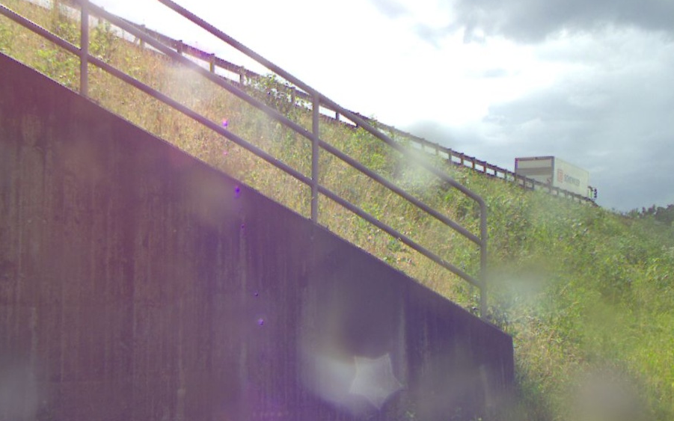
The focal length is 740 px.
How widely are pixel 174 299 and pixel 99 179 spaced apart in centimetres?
109

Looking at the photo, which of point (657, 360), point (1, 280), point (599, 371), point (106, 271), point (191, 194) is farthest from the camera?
point (657, 360)

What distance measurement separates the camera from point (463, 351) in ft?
23.4

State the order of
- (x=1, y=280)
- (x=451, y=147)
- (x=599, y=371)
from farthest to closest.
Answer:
(x=451, y=147) > (x=599, y=371) > (x=1, y=280)

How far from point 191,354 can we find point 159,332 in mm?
315

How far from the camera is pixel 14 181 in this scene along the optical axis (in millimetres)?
5194

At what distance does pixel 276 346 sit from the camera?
20.3 ft

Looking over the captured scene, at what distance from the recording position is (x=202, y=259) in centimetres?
595

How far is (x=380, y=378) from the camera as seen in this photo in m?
6.64

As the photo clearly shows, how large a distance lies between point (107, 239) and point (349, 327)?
2.31 meters

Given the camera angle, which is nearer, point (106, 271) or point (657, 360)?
point (106, 271)

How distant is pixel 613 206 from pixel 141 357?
4464 cm

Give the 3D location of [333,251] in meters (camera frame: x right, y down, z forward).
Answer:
(-0.05, 0.36, 6.61)

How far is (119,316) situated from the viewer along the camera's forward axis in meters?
5.50

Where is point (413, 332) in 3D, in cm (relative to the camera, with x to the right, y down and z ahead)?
(69, 109, 690)

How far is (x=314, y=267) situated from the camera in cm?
649

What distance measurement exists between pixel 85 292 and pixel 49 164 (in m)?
0.97

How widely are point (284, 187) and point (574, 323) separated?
5.29 metres

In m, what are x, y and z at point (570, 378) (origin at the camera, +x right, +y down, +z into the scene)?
(2.55, 1.81, 8.43)

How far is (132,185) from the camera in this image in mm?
5639

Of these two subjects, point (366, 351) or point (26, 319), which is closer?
point (26, 319)

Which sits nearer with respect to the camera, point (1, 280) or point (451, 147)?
point (1, 280)

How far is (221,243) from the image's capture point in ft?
19.8
